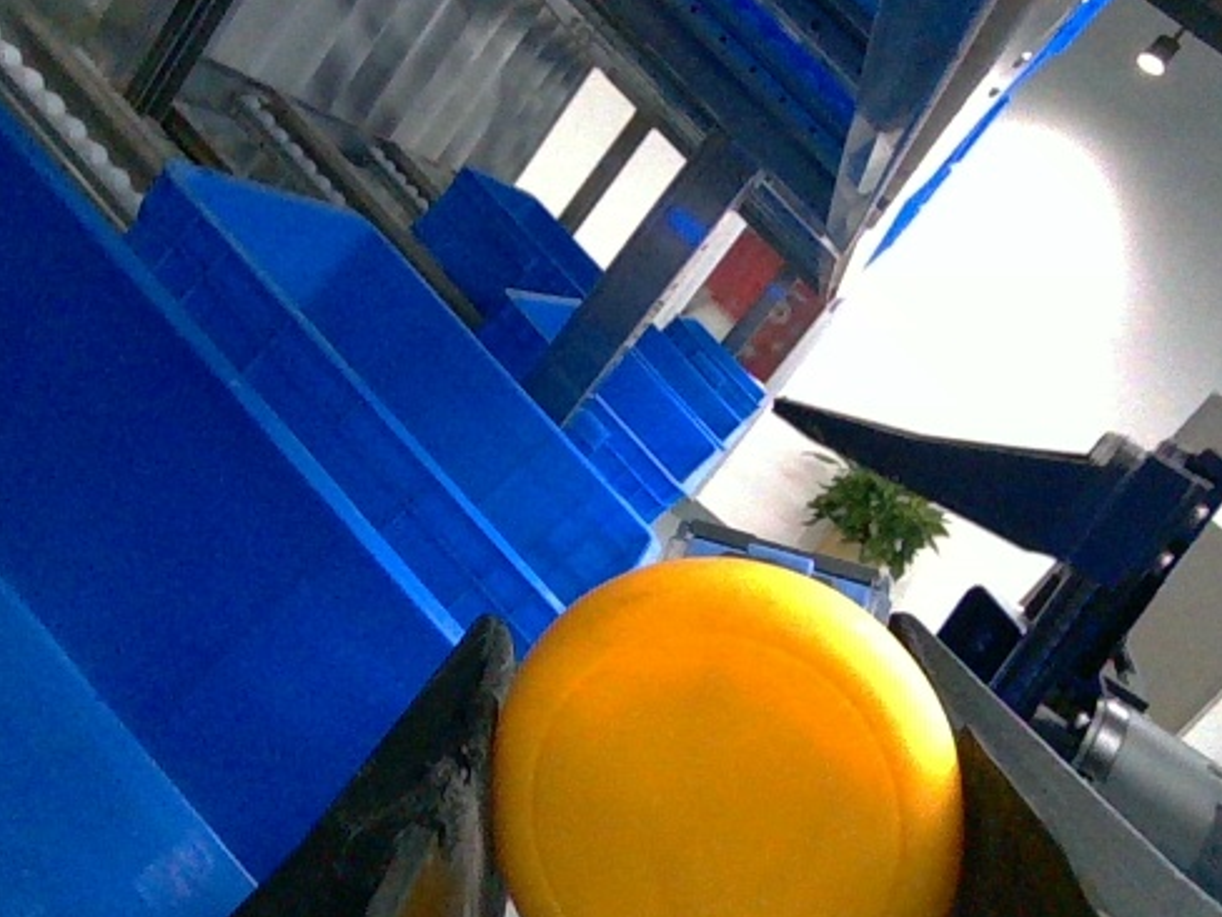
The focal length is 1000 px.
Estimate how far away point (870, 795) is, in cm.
7.7
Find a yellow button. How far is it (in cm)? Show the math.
Position in the image: (732, 805)
Edge pixels: (494, 789), (957, 789)
Apparent size = 957 − 494 = 463 px
True size ≈ 3.8 cm
Distance = focal length × true size / apparent size = 1000 × 3.8 / 463 = 8.2 cm
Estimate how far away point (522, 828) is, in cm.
8.0
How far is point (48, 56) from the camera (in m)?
1.07
